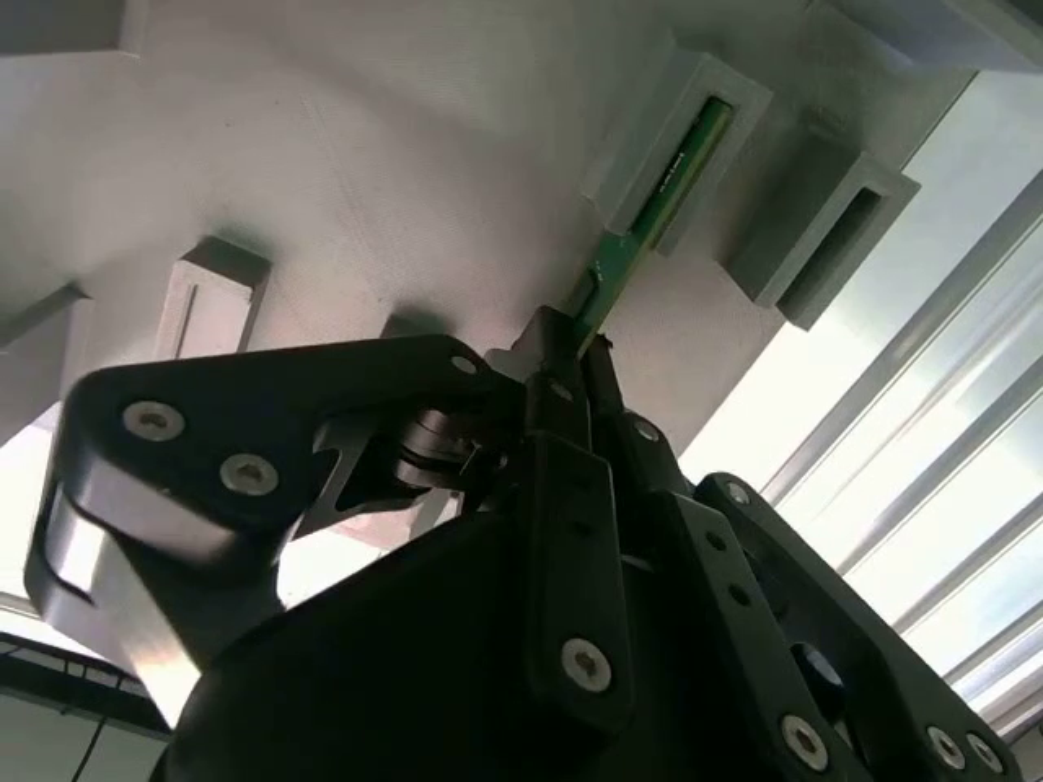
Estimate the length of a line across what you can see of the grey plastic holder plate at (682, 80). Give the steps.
Actual size ≈ 3.6 cm
Edge pixels: (620, 234), (723, 62)
Size in pixels = √((723 − 620)² + (234 − 62)²) = 200 px
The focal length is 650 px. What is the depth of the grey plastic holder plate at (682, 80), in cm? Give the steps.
Distance = focal length × actual size / size in pixels = 650 × 3.6 / 200 = 11.7 cm
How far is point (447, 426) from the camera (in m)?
0.113
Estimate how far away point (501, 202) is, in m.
0.146
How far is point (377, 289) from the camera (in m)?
0.156
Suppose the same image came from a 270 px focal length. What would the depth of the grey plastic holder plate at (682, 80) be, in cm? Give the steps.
Distance = focal length × actual size / size in pixels = 270 × 3.6 / 200 = 4.9 cm
